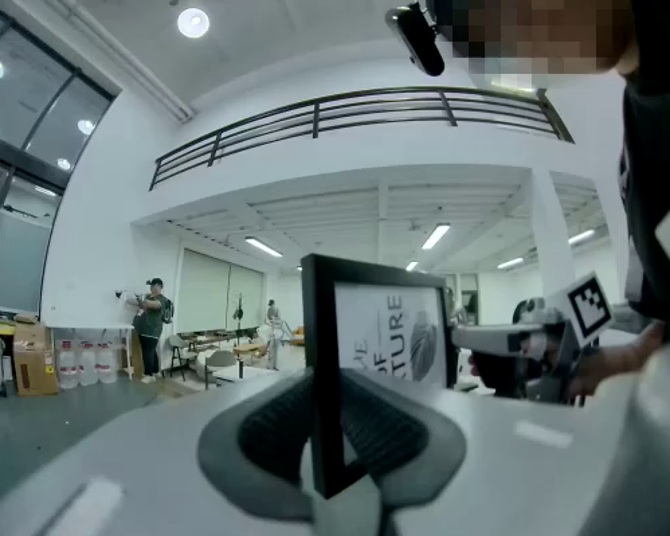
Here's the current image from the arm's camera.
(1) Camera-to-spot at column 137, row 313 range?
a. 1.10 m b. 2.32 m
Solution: b.
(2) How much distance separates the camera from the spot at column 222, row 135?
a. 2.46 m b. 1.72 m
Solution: a.
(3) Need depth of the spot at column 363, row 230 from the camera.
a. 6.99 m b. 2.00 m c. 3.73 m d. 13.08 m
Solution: c.
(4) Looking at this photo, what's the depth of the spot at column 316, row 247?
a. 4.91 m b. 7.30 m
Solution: a.
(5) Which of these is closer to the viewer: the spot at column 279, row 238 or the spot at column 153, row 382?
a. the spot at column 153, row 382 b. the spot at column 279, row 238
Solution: a.
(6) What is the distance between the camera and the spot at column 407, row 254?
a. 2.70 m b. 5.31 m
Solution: b.
